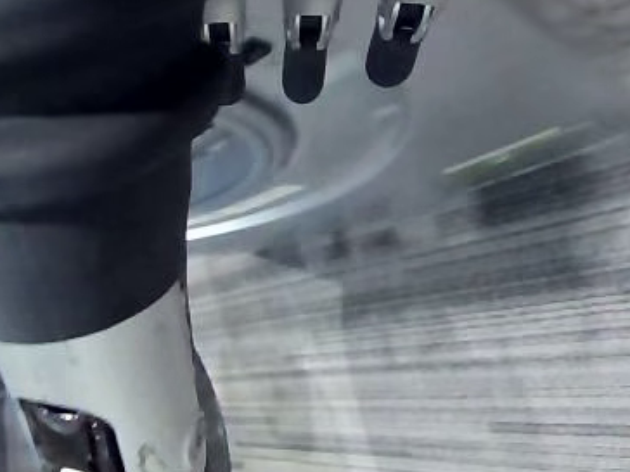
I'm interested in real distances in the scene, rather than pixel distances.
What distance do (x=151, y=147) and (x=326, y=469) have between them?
28.90 inches

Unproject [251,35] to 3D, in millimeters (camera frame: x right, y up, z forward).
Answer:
(-17, 55, 138)

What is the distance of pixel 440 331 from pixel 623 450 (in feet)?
0.59

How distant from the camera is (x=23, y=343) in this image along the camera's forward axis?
72mm

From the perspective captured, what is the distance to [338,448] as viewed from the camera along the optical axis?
0.71 m

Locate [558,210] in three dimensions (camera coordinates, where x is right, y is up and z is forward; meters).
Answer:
(0.223, 0.026, 0.534)

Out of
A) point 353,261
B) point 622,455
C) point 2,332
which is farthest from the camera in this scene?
point 353,261

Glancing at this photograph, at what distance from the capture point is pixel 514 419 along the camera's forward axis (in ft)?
1.87

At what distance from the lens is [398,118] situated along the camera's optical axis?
1.077ft

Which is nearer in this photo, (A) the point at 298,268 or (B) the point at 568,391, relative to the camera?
(B) the point at 568,391

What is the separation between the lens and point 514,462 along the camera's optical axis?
22.55 inches

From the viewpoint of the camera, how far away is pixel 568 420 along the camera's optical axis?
0.54 m

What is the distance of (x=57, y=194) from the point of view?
0.190 feet

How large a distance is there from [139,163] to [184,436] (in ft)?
0.18

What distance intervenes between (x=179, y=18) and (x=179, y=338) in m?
0.05

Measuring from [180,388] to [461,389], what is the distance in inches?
21.95

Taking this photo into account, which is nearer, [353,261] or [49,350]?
[49,350]

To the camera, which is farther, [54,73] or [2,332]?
[2,332]

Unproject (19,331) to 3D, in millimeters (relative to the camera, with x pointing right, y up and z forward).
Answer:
(-42, -14, 71)

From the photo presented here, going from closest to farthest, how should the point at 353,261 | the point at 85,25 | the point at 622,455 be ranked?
the point at 85,25 → the point at 622,455 → the point at 353,261

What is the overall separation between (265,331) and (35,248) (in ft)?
2.40

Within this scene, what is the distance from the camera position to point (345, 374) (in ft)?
2.29

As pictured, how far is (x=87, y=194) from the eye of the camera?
6.0cm
